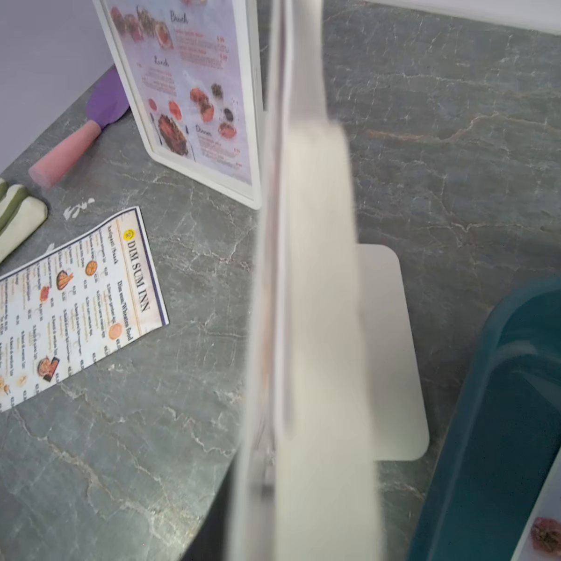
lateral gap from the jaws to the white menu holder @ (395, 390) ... Right 8.1cm
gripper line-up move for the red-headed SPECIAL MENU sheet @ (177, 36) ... Left 7.6cm and up 13.0cm
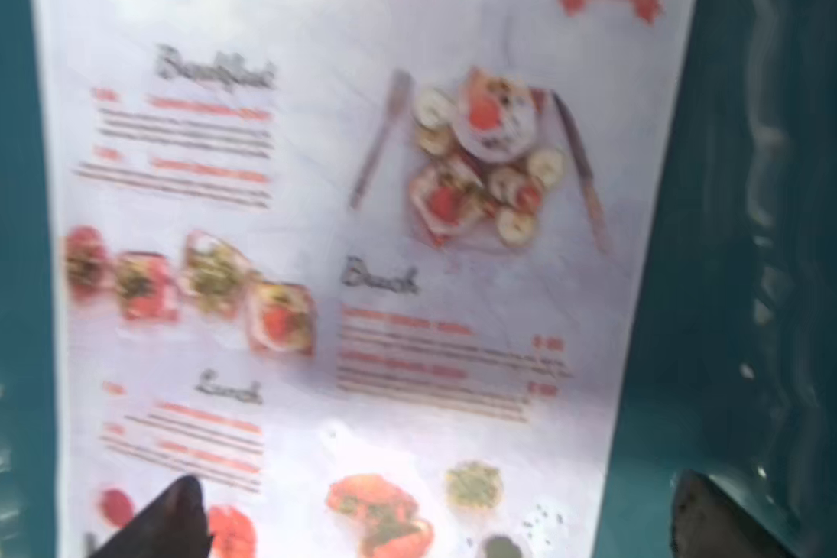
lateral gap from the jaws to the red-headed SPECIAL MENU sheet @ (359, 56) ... Left 1.6cm
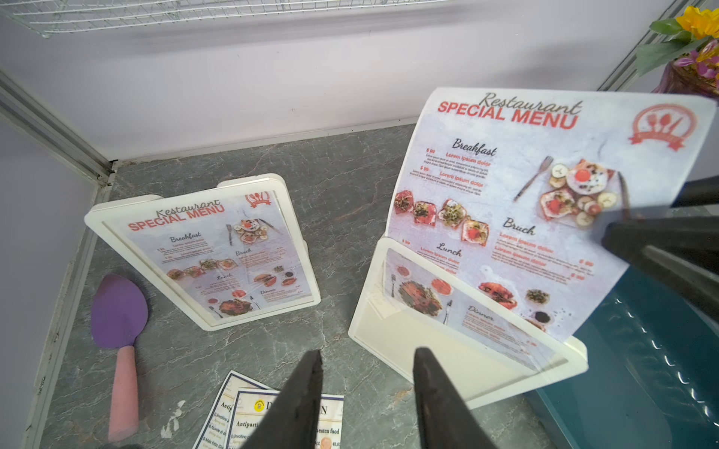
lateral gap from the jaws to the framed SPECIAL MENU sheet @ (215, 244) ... Left 15.2cm
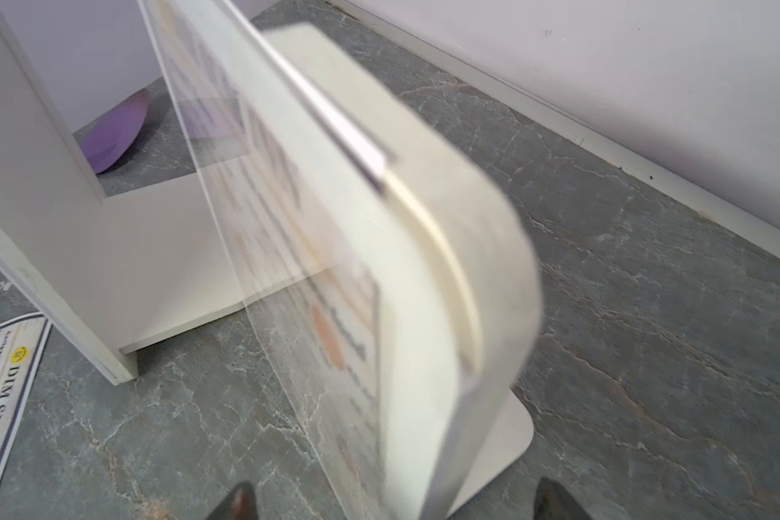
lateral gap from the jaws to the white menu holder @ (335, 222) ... Left 0.9cm
